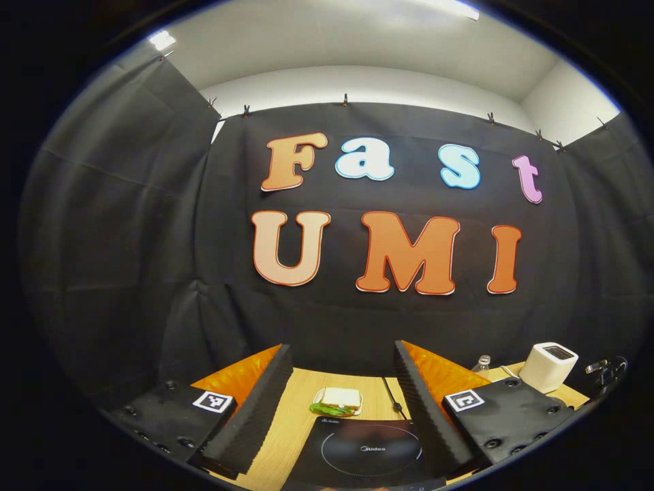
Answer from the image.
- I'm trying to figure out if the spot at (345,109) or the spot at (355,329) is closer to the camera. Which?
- The spot at (355,329).
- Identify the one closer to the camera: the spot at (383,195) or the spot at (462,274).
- The spot at (462,274).
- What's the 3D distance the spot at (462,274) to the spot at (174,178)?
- About 1.180 metres.
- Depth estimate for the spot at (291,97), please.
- About 1.122 metres.
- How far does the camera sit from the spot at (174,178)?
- About 0.695 metres.
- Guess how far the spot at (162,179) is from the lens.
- About 0.626 metres.
